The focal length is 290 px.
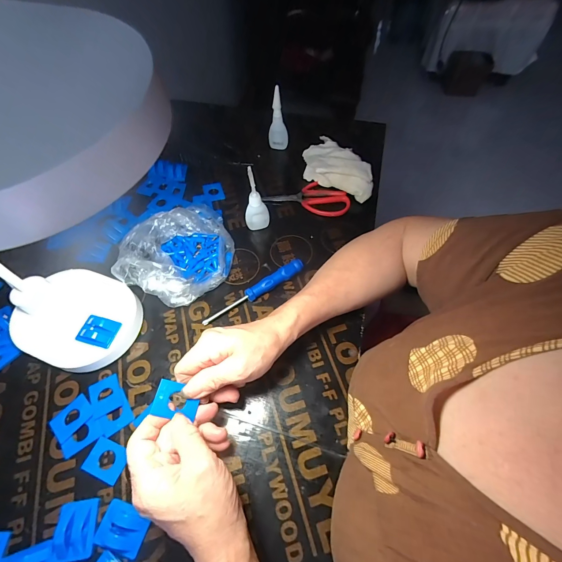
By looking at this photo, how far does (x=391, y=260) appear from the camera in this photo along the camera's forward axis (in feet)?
1.177

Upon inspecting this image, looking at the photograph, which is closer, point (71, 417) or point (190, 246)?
point (71, 417)

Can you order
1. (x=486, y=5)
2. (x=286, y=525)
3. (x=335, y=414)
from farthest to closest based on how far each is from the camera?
1. (x=486, y=5)
2. (x=335, y=414)
3. (x=286, y=525)

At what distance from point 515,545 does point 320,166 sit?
0.466 meters

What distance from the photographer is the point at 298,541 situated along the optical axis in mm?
272

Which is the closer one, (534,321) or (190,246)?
(534,321)

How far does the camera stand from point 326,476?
29.7 cm

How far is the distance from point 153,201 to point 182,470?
16.13 inches

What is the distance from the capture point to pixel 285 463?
11.92 inches

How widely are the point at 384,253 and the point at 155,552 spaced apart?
0.379 meters

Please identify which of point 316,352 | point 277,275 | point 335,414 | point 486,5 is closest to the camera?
point 335,414

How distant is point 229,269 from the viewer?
1.386 feet

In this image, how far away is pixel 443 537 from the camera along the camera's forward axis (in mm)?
174

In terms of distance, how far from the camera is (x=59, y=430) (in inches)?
12.65

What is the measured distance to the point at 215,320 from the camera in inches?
15.22

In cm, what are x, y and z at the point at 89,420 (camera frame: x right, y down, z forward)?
(-21.2, 15.4, 32.6)

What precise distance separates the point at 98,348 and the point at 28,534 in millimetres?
175

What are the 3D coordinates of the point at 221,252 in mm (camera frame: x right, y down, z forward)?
(-86, -41, 423)

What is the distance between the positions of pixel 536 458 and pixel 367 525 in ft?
0.419

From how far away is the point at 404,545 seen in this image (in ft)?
0.623

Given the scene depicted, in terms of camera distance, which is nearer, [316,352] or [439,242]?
[439,242]

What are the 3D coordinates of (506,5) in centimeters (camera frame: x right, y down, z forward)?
(129.4, -157.7, 169.1)

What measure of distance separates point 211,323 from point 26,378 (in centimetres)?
22.5
